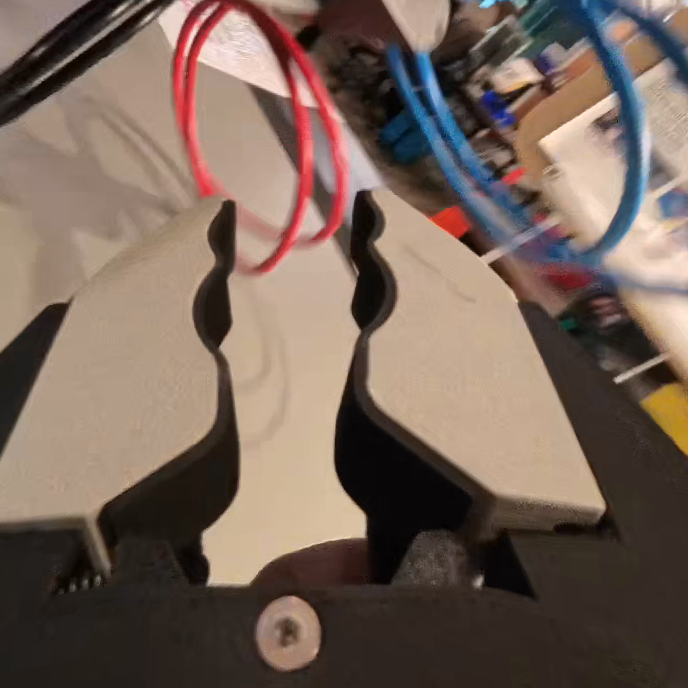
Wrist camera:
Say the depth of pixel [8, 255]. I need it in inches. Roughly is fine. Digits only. 9
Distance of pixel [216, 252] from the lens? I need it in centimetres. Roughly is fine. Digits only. 10
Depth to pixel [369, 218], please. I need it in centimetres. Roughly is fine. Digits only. 11
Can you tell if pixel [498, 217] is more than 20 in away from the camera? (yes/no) no
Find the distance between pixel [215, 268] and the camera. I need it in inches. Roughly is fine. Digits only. 4
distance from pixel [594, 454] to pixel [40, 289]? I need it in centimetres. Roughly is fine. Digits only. 23
